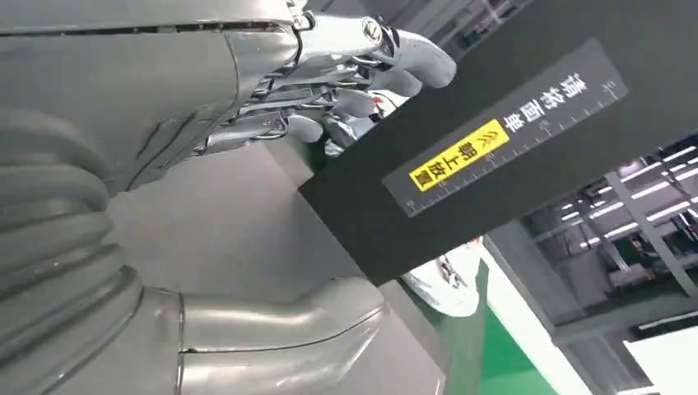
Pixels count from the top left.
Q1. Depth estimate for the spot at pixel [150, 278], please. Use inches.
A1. 9.0 in

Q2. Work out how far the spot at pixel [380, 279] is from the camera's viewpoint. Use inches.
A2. 16.1 in

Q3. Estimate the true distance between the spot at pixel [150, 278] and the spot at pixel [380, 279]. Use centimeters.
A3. 24.8 cm

